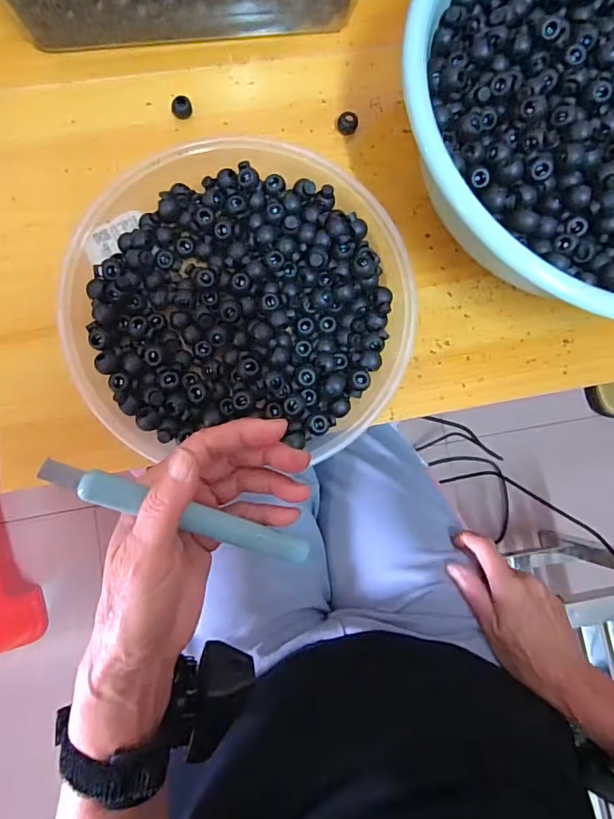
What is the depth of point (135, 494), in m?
0.248
